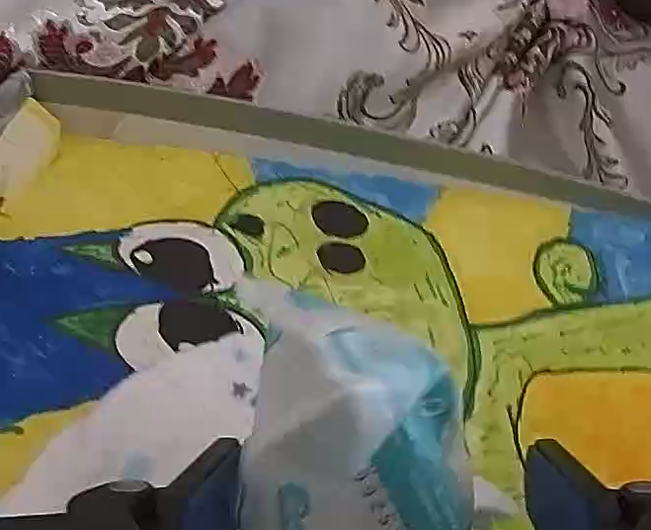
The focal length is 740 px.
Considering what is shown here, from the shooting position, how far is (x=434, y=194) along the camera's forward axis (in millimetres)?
347

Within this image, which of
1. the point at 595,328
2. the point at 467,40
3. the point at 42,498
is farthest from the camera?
the point at 467,40

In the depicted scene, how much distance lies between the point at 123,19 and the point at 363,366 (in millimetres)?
274

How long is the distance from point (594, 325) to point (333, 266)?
0.396 ft

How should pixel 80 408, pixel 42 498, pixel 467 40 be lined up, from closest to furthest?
pixel 42 498 → pixel 80 408 → pixel 467 40

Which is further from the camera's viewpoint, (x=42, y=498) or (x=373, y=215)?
(x=373, y=215)

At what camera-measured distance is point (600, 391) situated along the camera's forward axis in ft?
0.95

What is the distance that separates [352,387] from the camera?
0.12m

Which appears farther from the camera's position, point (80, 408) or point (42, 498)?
point (80, 408)

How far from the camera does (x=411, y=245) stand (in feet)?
1.07

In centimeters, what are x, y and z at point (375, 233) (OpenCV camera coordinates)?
(2.2, -1.4, 32.8)

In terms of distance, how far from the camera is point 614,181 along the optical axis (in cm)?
42.4

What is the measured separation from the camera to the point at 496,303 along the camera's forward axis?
0.32 m

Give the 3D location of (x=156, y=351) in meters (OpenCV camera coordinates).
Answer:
(-0.060, 0.030, 0.257)

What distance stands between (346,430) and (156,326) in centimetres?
16.3

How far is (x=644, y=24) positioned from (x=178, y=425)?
0.53 metres

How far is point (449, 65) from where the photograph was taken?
0.41 metres

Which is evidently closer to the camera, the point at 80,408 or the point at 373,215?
the point at 80,408

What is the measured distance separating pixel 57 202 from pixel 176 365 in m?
0.11

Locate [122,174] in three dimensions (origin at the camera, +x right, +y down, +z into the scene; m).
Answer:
(-0.090, -0.040, 0.315)

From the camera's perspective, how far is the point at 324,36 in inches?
15.06

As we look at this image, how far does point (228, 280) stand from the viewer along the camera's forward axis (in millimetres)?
290

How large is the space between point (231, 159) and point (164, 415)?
6.16 inches
